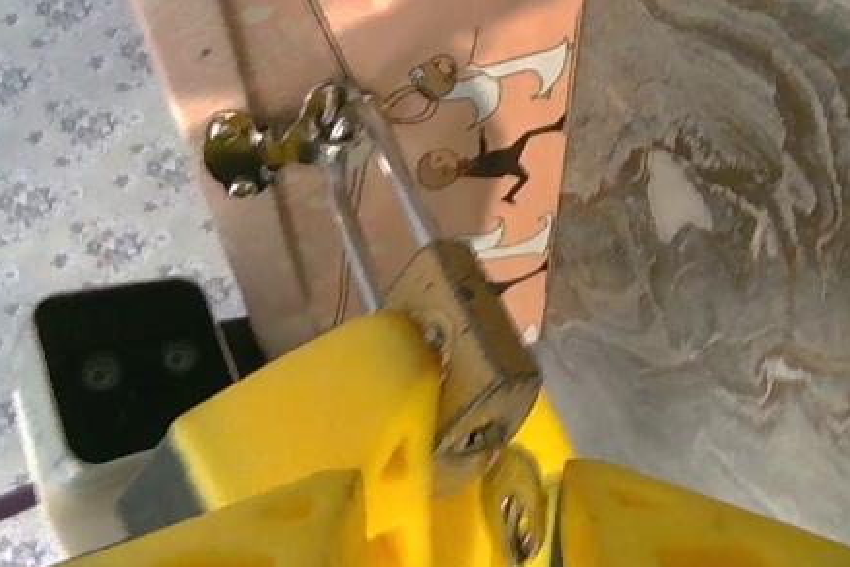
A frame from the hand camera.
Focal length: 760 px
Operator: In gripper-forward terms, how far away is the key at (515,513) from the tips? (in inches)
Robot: 0.7 in
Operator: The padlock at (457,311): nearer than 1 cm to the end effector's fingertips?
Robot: no
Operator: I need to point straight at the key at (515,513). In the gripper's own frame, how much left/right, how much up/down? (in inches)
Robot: 0.3 in right and 0.8 in down
